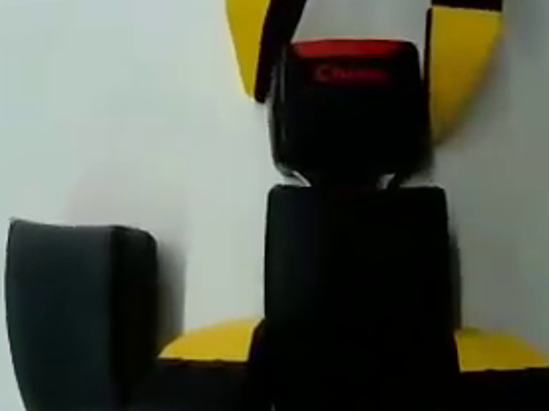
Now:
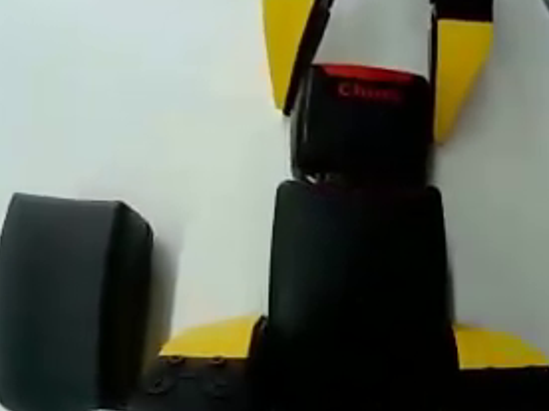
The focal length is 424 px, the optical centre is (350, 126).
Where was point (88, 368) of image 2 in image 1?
[104, 384]
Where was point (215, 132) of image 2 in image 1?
[211, 117]
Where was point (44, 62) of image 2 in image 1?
[34, 51]
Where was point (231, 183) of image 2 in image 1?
[231, 176]
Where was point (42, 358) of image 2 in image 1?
[62, 380]
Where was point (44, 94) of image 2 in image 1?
[36, 87]
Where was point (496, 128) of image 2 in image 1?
[518, 96]
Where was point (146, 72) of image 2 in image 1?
[136, 53]
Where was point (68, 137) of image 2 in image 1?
[64, 135]
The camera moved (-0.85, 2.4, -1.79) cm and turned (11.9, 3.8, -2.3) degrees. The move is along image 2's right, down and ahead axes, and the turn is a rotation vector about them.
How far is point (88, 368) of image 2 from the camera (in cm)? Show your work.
Same point in image 1: (104, 384)
Lens distortion: too large to triangulate
Depth by eye ≈ 8.7 cm
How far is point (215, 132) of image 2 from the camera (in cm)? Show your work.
Same point in image 1: (211, 117)
Lens distortion: small
With the camera's turn undone = (211, 117) rotated by (-11.9, -3.8, 2.3) degrees = (175, 200)
Parallax in y = 200 - 132 = 68 px
Pixels from centre = 200 - 126 = 74 px
Depth = (focal length · move down - pixels from centre · move ahead) / parallax = (424 · 2.4 - 74 · (-1.79)) / 68 = (1017.6 - (-132.46)) / 68 = 1150.06 / 68 = 16.9 cm
